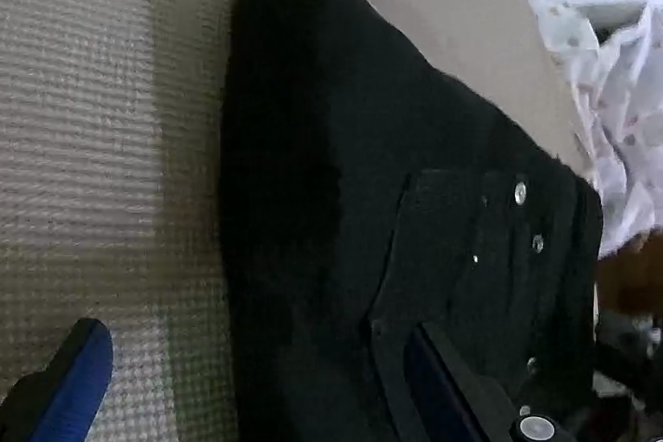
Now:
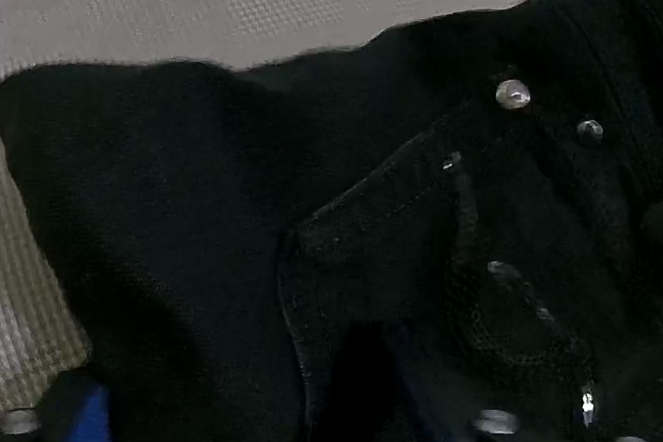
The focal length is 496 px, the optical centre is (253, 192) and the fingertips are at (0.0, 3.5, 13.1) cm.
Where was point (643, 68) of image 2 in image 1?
[572, 229]
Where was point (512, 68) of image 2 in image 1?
[526, 177]
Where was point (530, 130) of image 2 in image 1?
[516, 218]
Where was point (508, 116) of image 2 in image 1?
[512, 202]
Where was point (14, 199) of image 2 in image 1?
[214, 37]
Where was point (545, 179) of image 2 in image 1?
[508, 253]
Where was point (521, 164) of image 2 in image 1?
[503, 233]
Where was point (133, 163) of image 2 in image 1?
[360, 82]
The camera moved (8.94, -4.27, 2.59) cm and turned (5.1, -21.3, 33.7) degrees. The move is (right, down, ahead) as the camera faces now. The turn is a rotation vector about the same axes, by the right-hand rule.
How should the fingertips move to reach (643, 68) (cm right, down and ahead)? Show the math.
Match in image 1: (572, 229)
Lens distortion: large, but it has little effect on this depth
With the camera's turn undone = (572, 229) rotated by (-5.1, 21.3, -33.7) degrees = (880, -30)
Shift in x = 880 - 643 = 237 px
Pixels from centre = 880 - 253 = 627 px
Depth = (focal length · move right - pixels from centre · move ahead) / shift = (496 · 8.94 - 627 · 2.59) / 237 = (4434.24 - 1623.93) / 237 = 2810.31 / 237 = 11.9 cm
Right of the camera ≈ 12.5 cm
Down from the camera ≈ -4.0 cm
Offset = (right, down, depth) - fingertips = (12.5, -4.0, 11.9) - (0.0, 3.5, 13.1) = (12.5, -7.5, -1.2) cm
Between the fingers? no
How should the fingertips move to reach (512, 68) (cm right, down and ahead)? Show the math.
Match in image 1: (526, 177)
Lens distortion: large, but it has little effect on this depth
With the camera's turn undone = (526, 177) rotated by (-5.1, 21.3, -33.7) degrees = (757, -39)
Shift in x = 757 - 512 = 245 px
Pixels from centre = 757 - 253 = 504 px
Depth = (focal length · move right - pixels from centre · move ahead) / shift = (496 · 8.94 - 504 · 2.59) / 245 = (4434.24 - 1305.36) / 245 = 3128.88 / 245 = 12.8 cm
Right of the camera ≈ 7.6 cm
Down from the camera ≈ -3.6 cm
Offset = (right, down, depth) - fingertips = (7.6, -3.6, 12.8) - (0.0, 3.5, 13.1) = (7.6, -7.1, -0.3) cm
Between the fingers? no
